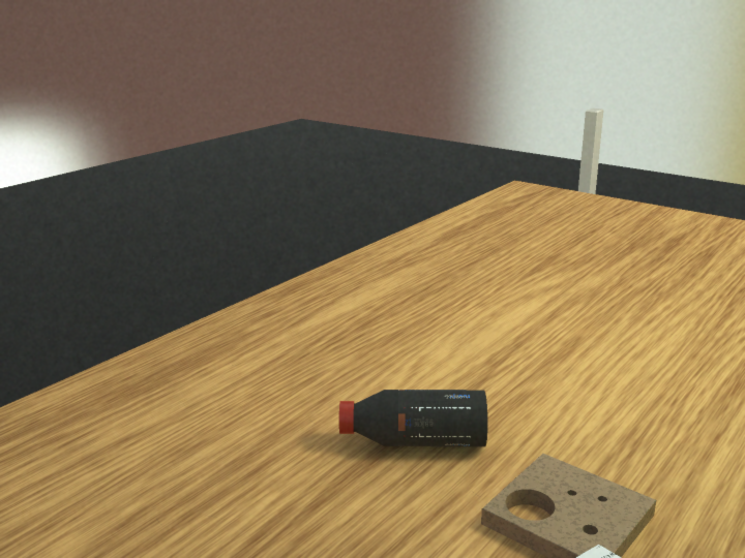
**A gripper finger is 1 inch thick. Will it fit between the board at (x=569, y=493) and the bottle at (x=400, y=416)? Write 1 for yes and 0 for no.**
1

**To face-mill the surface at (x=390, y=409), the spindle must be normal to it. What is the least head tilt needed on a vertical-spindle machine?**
41 degrees

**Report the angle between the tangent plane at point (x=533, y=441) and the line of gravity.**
90 degrees

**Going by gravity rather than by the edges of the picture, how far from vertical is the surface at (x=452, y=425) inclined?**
18 degrees

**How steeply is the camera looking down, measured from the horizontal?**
22 degrees

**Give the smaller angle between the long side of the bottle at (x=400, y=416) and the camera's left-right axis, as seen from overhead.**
2 degrees

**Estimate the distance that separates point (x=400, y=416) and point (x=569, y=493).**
6 inches

